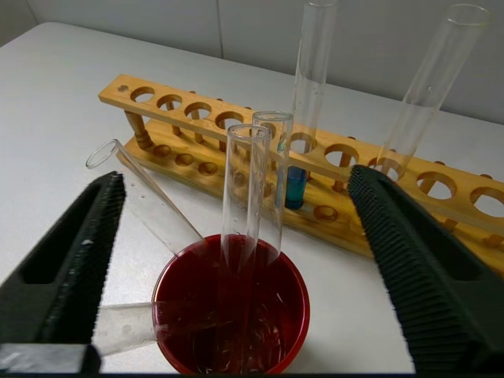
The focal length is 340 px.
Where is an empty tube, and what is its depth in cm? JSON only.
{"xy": [422, 89], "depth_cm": 16.5}
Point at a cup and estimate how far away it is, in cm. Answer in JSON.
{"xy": [303, 310], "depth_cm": 16.9}
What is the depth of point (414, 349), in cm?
8.4
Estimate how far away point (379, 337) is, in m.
0.24
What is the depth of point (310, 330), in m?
0.25
